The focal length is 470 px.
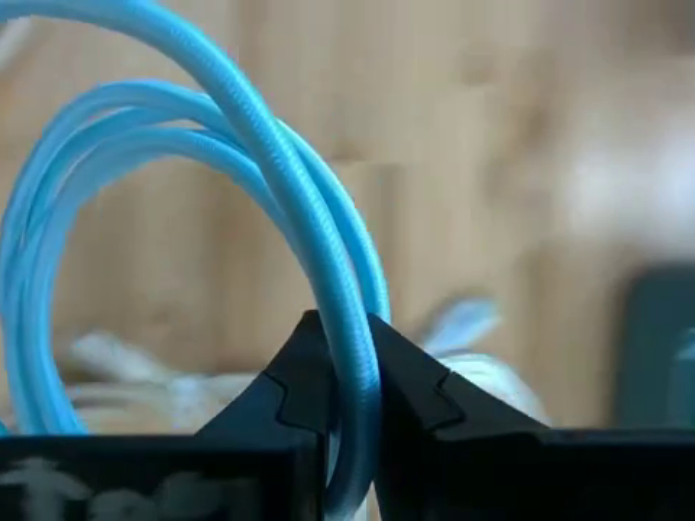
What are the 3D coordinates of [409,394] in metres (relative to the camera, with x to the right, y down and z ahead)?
(0.009, 0.020, 0.072)

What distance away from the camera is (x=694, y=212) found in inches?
13.03

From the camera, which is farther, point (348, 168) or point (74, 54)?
point (348, 168)

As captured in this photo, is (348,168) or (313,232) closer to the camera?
(313,232)

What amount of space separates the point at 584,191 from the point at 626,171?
0.112 feet

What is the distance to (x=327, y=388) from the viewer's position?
0.072 meters

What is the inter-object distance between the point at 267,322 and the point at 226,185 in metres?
0.069

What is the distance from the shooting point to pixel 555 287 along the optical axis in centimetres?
29.7

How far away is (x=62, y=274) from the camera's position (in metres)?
0.196

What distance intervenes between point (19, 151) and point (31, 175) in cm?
7.4

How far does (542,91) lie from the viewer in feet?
0.902

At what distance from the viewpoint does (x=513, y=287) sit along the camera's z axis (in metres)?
0.286

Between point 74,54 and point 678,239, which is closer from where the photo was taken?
point 74,54

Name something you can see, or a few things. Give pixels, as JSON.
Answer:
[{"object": "light blue coiled HDMI cable", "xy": [158, 230]}]

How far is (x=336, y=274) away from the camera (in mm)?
79

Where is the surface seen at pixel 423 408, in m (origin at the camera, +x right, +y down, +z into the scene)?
(0.011, 0.021, 0.068)

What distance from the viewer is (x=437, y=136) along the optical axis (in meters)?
0.255

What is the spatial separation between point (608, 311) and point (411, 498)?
11.38 inches
